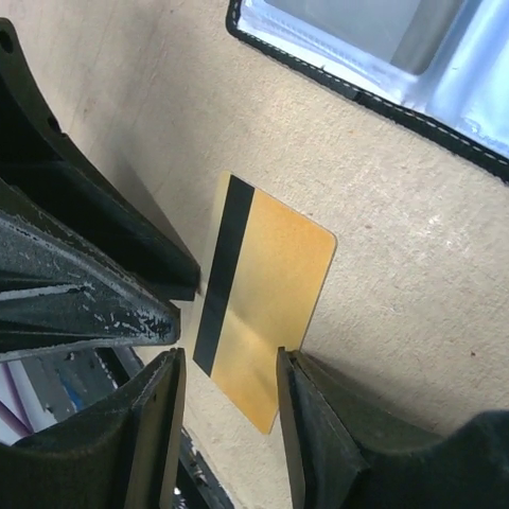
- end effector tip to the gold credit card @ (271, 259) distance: 3.0 cm
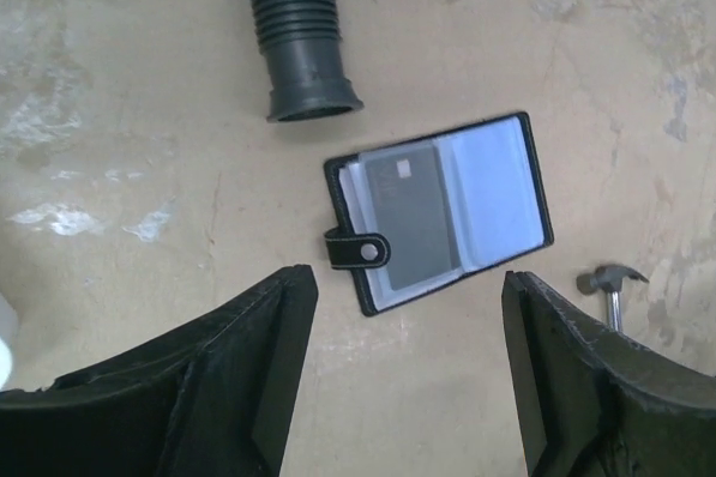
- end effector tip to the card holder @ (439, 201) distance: 20.0 cm
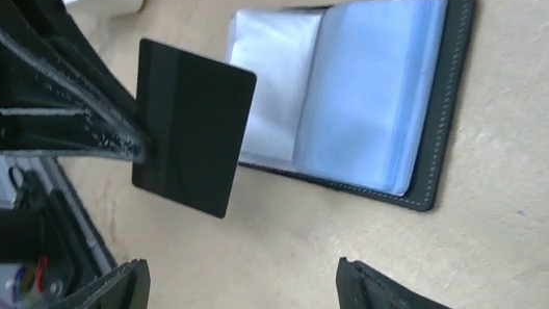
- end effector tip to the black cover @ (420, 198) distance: 10.3 cm
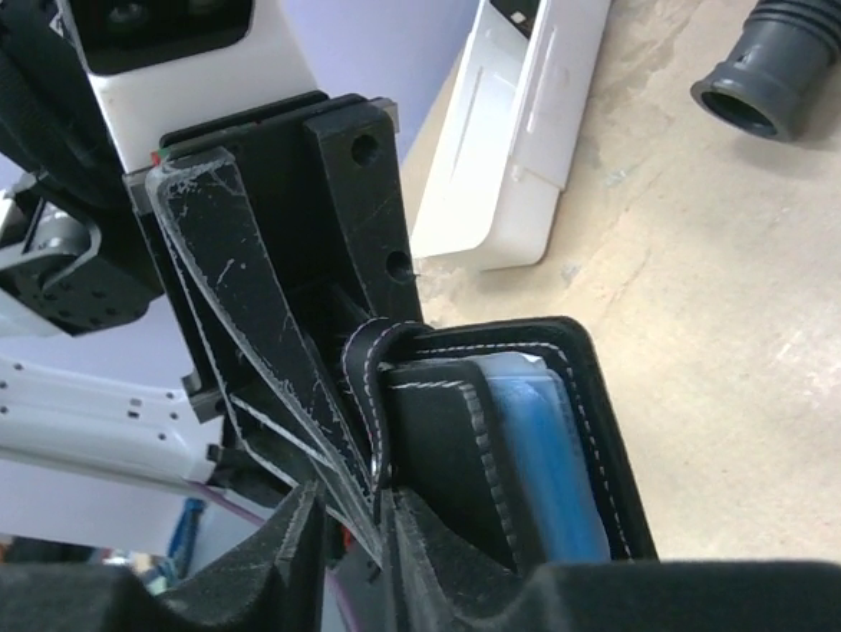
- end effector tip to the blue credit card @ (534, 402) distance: 5.7 cm
